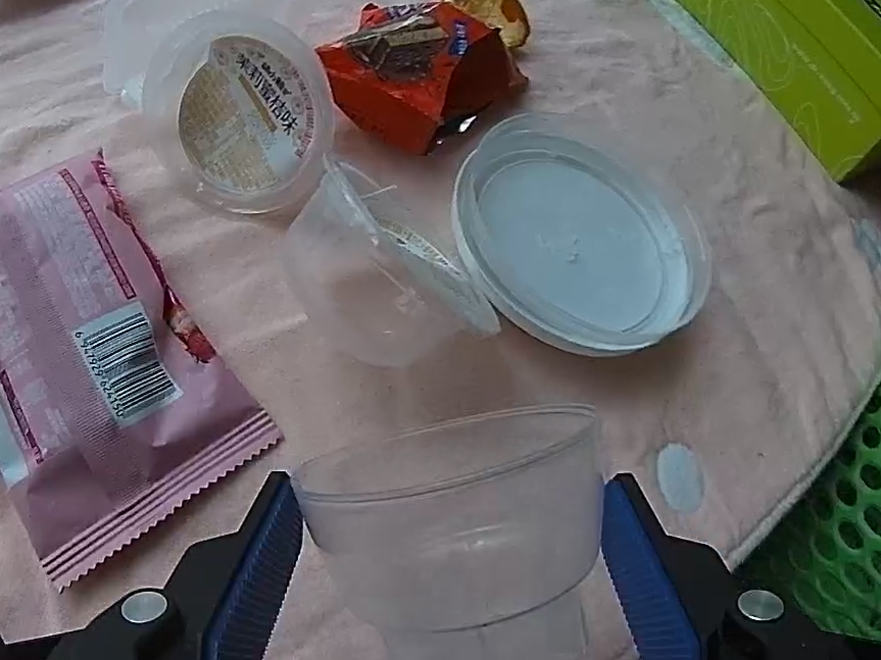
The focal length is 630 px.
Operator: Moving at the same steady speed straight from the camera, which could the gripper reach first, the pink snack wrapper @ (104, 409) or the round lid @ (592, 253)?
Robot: the pink snack wrapper
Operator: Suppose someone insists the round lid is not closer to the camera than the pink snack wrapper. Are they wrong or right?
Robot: right
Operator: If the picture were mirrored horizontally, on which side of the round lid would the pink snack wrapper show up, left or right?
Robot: right
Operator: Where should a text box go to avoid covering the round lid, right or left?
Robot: left
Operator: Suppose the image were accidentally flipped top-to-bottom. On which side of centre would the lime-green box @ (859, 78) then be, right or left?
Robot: right
